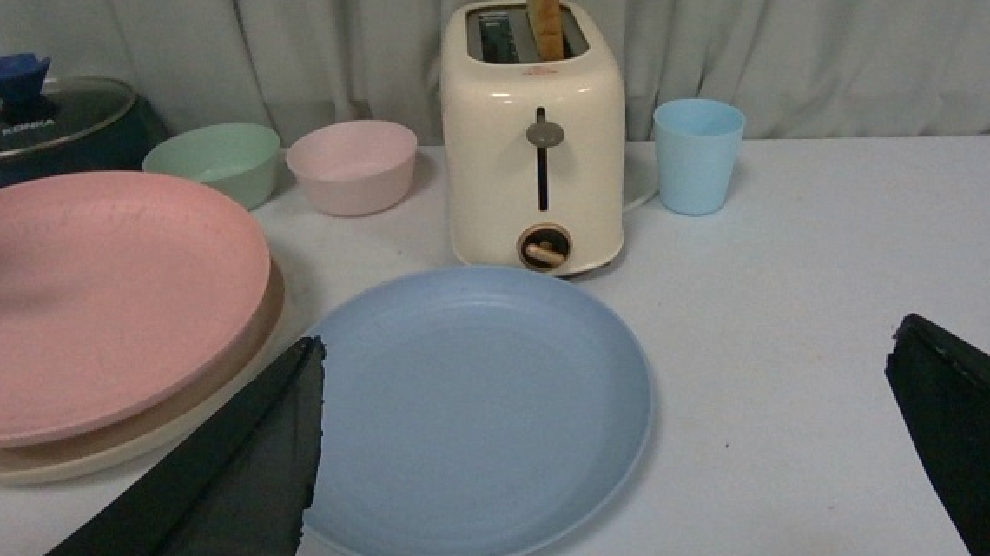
Is it false that the pink plate near 113,282 sits left of the photo's centre?

No

For the part of the pink plate near 113,282 to be deleted by the crop, which half of the frame should be trimmed off, left or right?

Left

